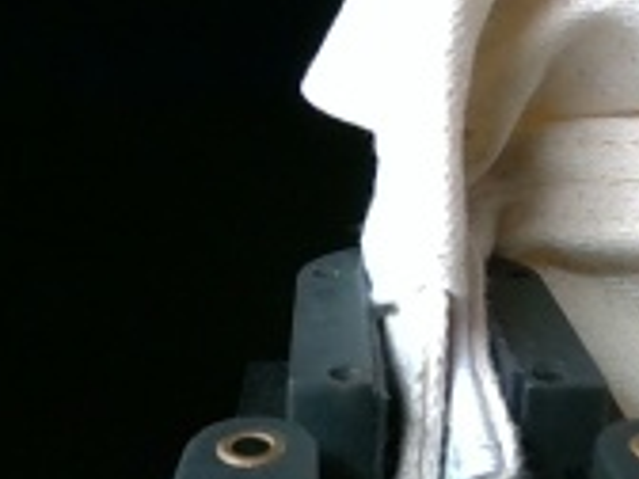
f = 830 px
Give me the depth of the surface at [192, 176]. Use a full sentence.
The distance from the camera to the surface at [192, 176] is 1226 mm.
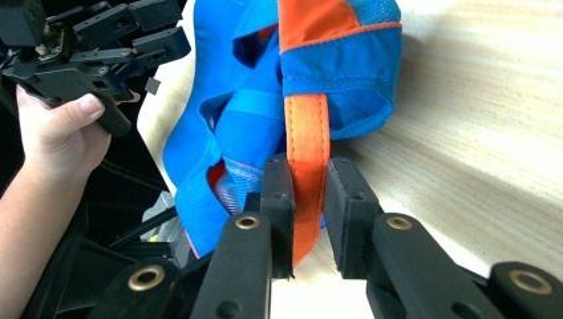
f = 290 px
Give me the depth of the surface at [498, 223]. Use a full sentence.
The distance from the camera to the surface at [498, 223] is 109 mm.
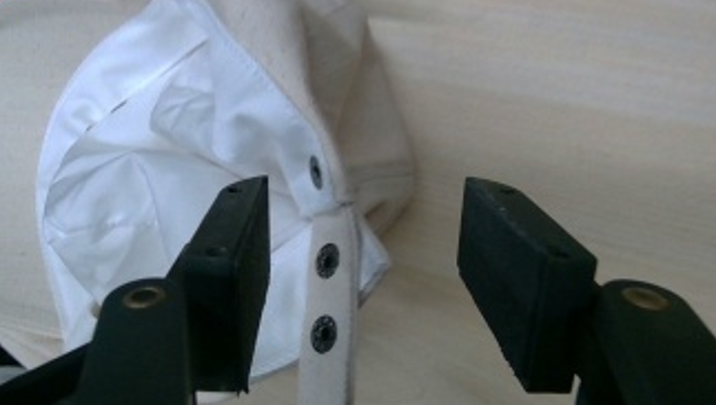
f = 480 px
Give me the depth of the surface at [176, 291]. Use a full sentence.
The distance from the camera to the surface at [176, 291] is 68 mm.
